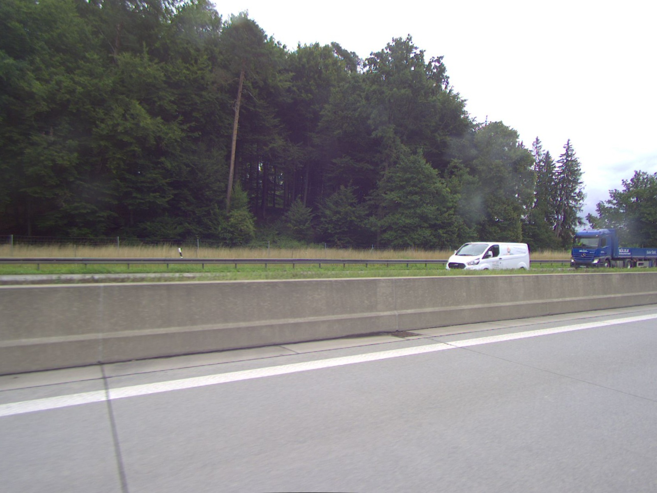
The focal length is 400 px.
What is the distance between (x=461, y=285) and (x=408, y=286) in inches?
61.5

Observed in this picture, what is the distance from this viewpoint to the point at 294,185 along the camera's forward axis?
7691 centimetres

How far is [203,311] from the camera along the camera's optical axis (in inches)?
230

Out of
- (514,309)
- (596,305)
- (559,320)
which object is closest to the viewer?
(559,320)

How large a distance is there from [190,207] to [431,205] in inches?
1130

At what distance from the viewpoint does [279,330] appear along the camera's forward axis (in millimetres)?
6443

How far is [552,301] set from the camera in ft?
34.8

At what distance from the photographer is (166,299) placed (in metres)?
5.59

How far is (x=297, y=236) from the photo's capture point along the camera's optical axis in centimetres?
5420

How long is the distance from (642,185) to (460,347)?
9288 cm

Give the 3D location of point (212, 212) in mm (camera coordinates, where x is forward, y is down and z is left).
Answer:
(46546, -3808, 13565)

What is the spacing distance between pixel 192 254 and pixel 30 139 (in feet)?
70.4

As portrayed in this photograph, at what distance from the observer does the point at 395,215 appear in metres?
50.2

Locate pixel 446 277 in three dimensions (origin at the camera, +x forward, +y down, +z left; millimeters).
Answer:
(8647, 637, -2476)

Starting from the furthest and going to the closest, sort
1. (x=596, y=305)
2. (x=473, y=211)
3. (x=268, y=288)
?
(x=473, y=211)
(x=596, y=305)
(x=268, y=288)

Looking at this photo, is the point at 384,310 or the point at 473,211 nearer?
the point at 384,310

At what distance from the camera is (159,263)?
23896mm

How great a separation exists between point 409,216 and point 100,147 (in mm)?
36636

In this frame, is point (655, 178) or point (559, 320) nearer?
point (559, 320)

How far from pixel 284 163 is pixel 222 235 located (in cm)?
1578

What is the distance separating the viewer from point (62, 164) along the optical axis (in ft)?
117

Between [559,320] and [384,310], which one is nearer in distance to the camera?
[384,310]

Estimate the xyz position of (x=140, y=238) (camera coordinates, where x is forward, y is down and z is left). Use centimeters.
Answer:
(4451, -92, 2106)
